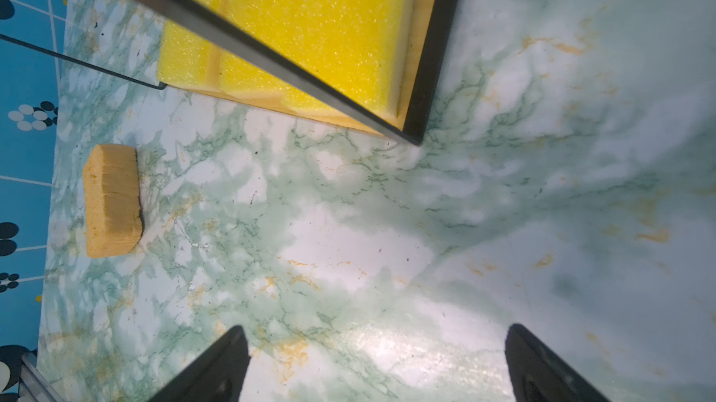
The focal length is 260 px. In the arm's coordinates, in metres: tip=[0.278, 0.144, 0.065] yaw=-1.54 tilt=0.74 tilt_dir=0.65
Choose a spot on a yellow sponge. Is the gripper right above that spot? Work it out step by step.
Yellow sponge: pixel (110, 172)
Spot straight below the gripper: (421, 298)
Gap right in the image ≈ -0.349 m
Gap up in the image ≈ 0.090 m
Image right, in the arm's axes = (cos(yaw), sin(yaw)) = (cos(-1.54), sin(-1.54)) = (0.031, -1.000)
Image up, in the arm's axes = (-sin(yaw), cos(yaw)) = (1.000, 0.031)
Move = gap right · image right + gap up · image up = -0.349 · (0.031, -1.000) + 0.090 · (1.000, 0.031) = (0.079, 0.352) m
Goal = tip + move = (0.278, 0.144) + (0.079, 0.352) = (0.357, 0.496) m
Distance to move = √(0.079² + 0.352²) = 0.361 m
Lined up (within 0.02 m)? 0.361 ≥ 0.02, so no
